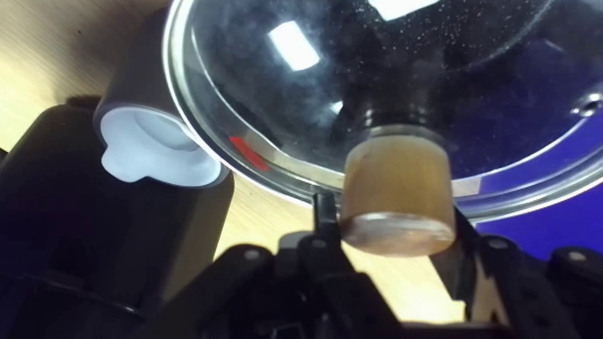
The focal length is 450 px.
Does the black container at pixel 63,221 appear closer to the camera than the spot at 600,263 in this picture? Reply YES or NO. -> NO.
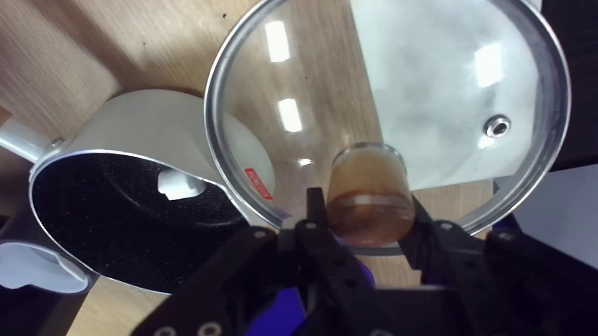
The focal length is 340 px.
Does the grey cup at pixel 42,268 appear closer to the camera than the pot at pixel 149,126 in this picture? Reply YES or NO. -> NO.
